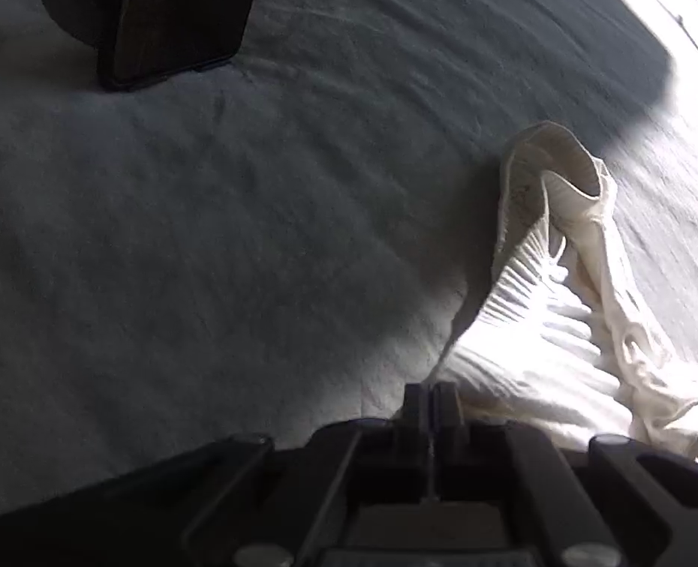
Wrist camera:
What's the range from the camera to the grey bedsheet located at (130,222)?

It's about 17.6 centimetres away.

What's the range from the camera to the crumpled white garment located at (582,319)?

It's about 23.9 centimetres away.

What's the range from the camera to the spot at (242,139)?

It's about 21.6 centimetres away.

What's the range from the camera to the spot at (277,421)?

It's about 17.4 centimetres away.

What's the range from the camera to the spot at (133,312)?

It's about 16.5 centimetres away.

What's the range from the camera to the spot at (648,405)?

It's about 22.9 centimetres away.

